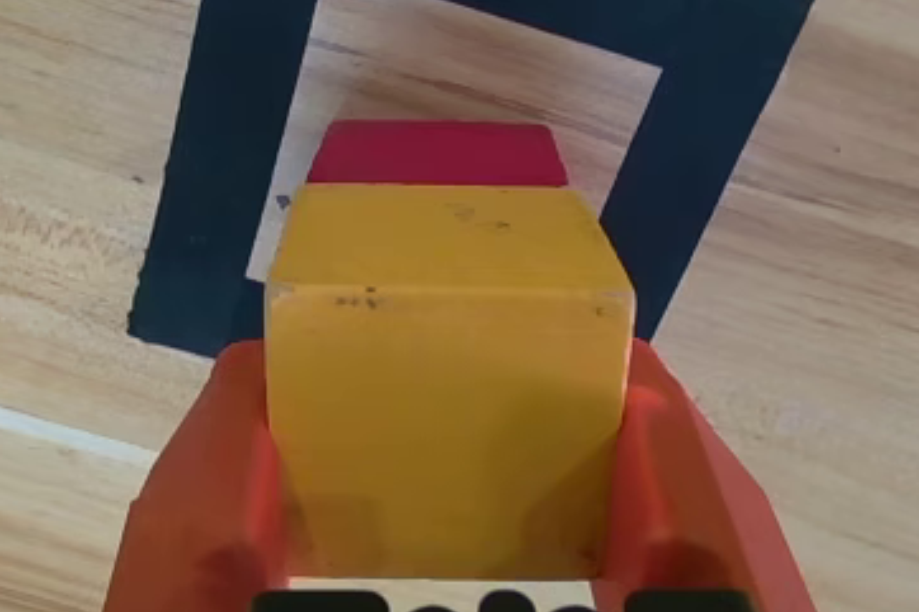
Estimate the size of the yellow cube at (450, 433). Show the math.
Actual span: about 5.2 cm
Endpoints: (450, 186), (450, 577)
Span in the image = 577 - 186 = 391 px
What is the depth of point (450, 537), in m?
0.12
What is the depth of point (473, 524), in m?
0.12
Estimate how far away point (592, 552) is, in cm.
12.3
